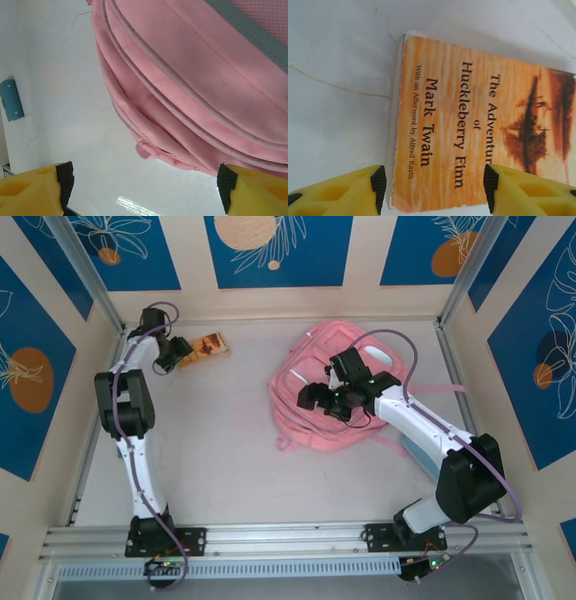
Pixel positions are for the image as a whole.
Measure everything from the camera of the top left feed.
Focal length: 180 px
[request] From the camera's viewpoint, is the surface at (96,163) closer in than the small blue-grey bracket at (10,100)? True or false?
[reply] True.
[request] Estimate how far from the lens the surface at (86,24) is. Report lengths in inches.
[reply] Maybe 11.5 inches.
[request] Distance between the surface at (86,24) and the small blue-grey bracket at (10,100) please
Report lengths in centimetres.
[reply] Around 33.3 centimetres, point to point.
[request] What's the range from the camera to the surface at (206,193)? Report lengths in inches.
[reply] It's 9.0 inches away.
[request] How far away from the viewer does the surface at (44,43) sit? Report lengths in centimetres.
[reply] Estimated at 36.8 centimetres.
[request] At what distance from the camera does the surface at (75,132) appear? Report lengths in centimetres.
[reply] The depth is 35.9 centimetres.
